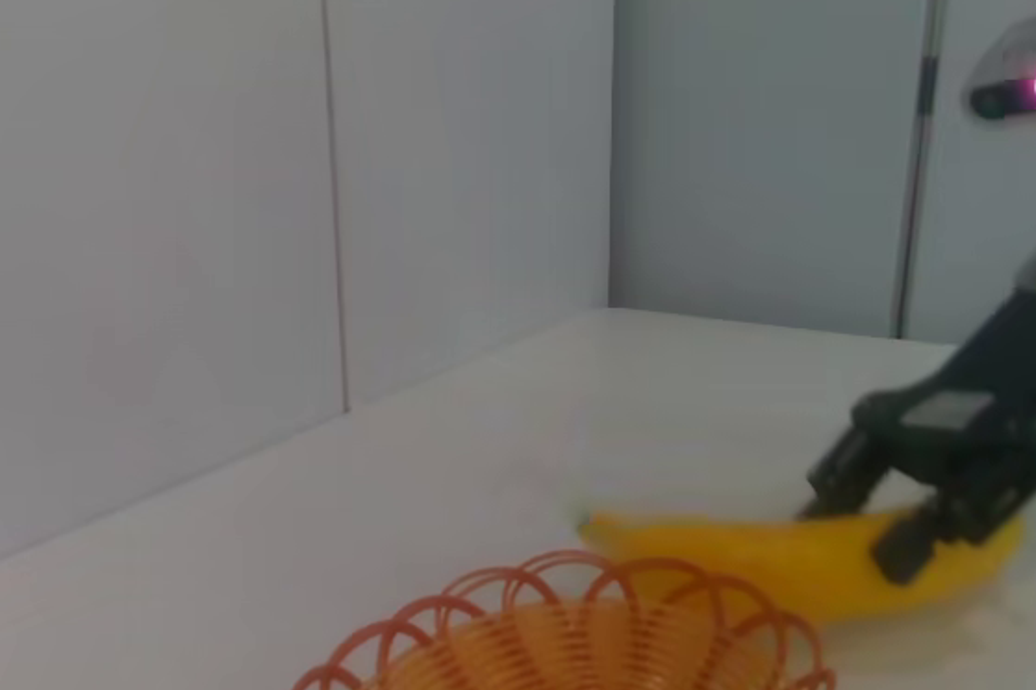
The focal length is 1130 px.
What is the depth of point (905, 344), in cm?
86.5
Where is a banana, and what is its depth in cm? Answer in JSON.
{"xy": [814, 566], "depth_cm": 42.9}
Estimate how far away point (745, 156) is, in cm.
93.5
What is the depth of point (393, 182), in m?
0.724
